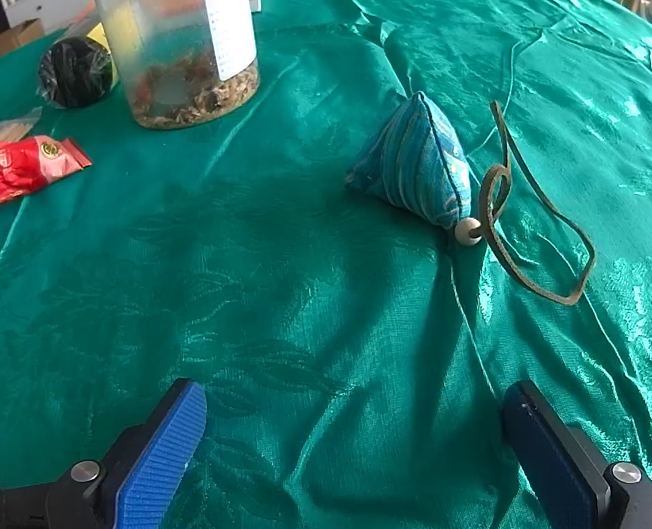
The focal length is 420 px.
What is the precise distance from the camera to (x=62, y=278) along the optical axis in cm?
15.4

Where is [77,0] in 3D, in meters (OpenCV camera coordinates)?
(-1.686, -1.760, 2.004)

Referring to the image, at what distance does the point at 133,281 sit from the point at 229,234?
0.139 feet

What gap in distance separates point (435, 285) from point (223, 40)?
16.1 centimetres

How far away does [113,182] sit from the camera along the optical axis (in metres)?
0.19

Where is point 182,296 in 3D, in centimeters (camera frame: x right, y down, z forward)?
(-5.1, 1.1, 14.4)

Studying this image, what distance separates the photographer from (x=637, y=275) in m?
0.14

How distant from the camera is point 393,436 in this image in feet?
0.36

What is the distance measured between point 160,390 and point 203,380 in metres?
0.01

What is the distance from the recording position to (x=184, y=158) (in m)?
0.20

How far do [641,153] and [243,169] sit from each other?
22.1cm

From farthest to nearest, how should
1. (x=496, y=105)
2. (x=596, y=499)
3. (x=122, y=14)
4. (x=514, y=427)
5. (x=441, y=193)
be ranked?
(x=496, y=105) → (x=122, y=14) → (x=441, y=193) → (x=514, y=427) → (x=596, y=499)

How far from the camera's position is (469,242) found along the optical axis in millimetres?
142

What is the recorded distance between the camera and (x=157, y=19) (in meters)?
0.17

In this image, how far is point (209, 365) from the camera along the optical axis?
0.416ft

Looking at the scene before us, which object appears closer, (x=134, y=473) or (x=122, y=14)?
(x=134, y=473)

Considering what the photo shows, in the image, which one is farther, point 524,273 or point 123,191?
point 123,191

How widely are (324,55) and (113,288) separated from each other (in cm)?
20.1

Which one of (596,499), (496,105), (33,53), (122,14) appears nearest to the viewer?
(596,499)

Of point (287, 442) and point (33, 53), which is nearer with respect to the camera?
point (287, 442)

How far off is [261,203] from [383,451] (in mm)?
109

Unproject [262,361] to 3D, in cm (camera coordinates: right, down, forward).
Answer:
(-2.0, 3.0, 12.7)

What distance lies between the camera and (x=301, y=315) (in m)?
0.14
